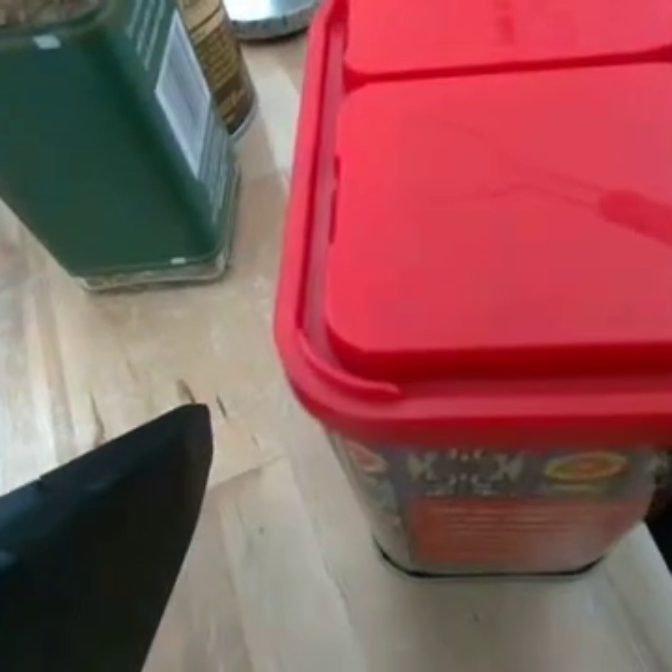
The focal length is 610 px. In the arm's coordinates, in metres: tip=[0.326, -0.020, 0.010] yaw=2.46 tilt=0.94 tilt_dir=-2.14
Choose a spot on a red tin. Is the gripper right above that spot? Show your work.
Red tin: pixel (546, 280)
Where the gripper would land: (423, 436)
Error right in the image ≈ 0.013 m
Error up in the image ≈ -0.011 m, ignoring height (the point only appears above the landing spot because of the viewpoint)
Image right, in the arm's axes = (cos(yaw), sin(yaw)) = (cos(2.46), sin(2.46)) = (-0.777, 0.630)
Image up, in the arm's axes = (-sin(yaw), cos(yaw)) = (-0.630, -0.777)
Move = error right × image right + error up × image up = 0.013 × (-0.777, 0.630) + (-0.011) × (-0.630, -0.777) = (-0.003, 0.017) m
Target = tip + move = (0.326, -0.020) + (-0.003, 0.017) = (0.323, -0.003) m
Length of the move = √((-0.003)² + 0.017²) = 0.017 m
Lined up (within 0.02 m)? 0.017 < 0.02, so yes
